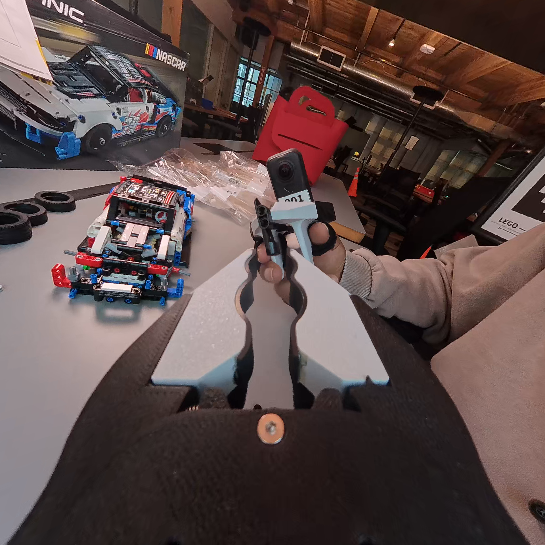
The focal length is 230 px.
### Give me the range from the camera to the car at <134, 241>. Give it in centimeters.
~25.7 cm

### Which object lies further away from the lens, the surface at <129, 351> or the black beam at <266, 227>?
The black beam at <266, 227>

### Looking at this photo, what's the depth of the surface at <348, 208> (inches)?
~35.9 in

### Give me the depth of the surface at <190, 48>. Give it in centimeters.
~459.1 cm

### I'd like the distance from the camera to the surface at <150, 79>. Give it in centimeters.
~47.2 cm

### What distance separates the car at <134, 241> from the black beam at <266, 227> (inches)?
~7.4 in

